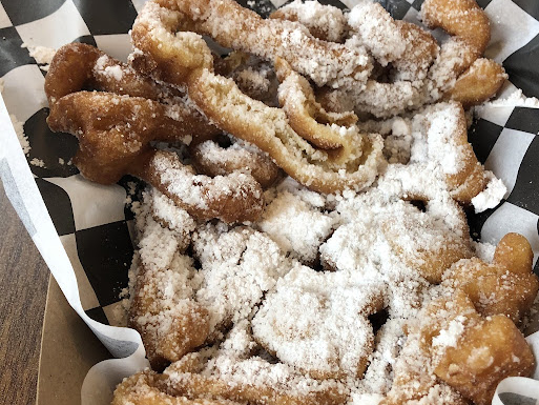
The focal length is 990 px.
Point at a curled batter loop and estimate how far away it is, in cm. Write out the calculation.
Location: (236, 105)
Edges: (146, 4), (373, 179)
Size in the image = √((373 - 146)² + (179 - 4)²) = 287 px
Actual size ≈ 8.5 cm
Depth = focal length × actual size / size in the image = 990 × 8.5 / 287 = 29.3 cm
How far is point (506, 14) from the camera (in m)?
0.321
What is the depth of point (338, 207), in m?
0.295
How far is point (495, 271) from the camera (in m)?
0.269
